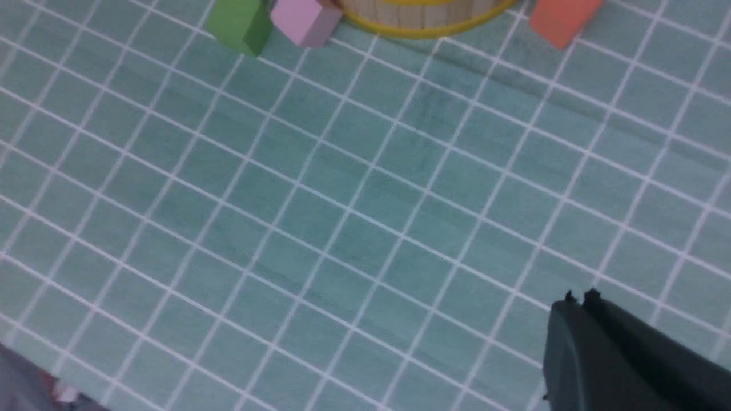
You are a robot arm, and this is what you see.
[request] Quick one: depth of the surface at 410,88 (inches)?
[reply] 16.1 inches
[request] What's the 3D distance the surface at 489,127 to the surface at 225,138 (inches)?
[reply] 8.3 inches
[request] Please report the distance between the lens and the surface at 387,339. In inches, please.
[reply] 15.0 inches
